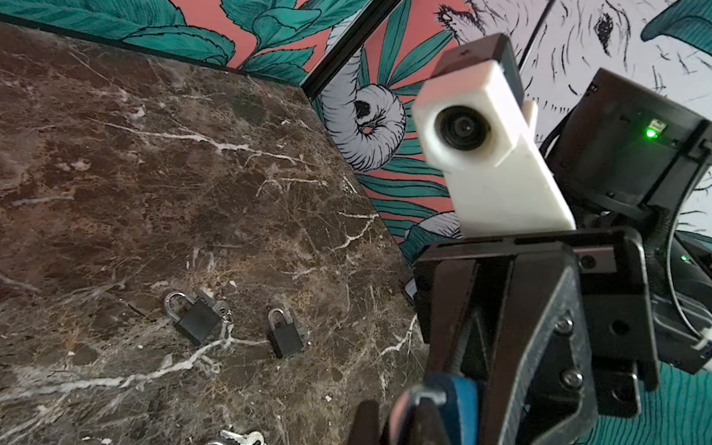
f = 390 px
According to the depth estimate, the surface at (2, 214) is 13.2 in from the camera.
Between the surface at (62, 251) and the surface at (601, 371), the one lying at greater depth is the surface at (62, 251).
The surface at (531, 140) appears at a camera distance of 5.8 in.
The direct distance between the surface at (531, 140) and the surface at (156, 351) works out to 13.5 in.
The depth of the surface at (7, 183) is 13.8 in.
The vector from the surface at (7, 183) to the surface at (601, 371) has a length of 17.2 in.
